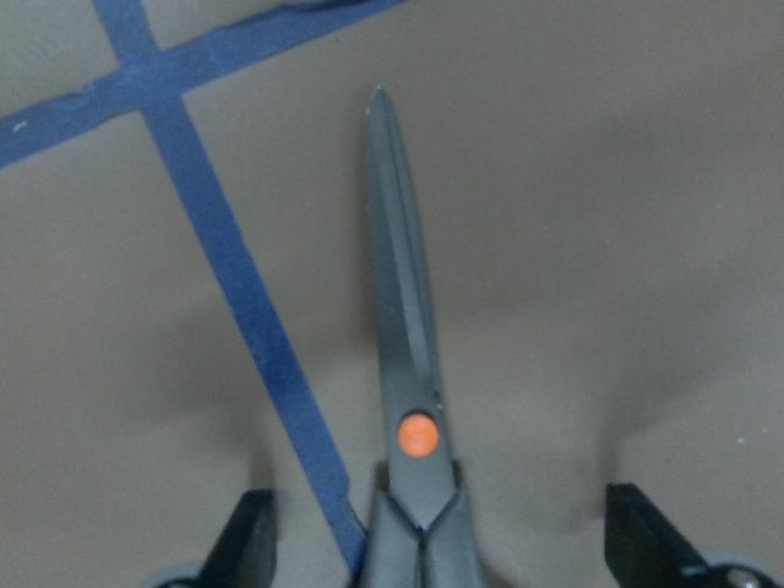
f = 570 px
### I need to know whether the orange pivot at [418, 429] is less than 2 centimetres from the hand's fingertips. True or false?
False.

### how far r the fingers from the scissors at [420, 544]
0.8 inches.

